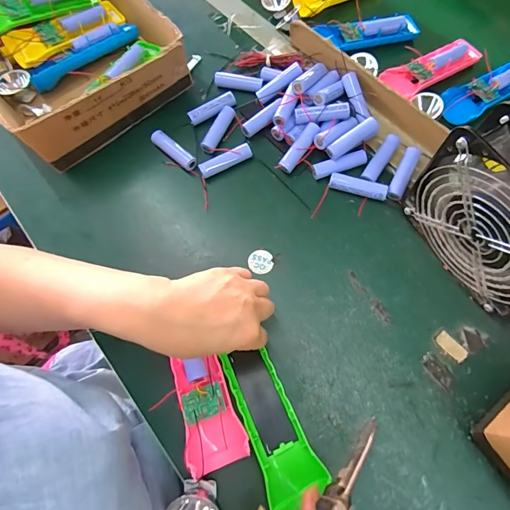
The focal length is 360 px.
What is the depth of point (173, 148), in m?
0.430
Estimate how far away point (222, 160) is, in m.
0.426
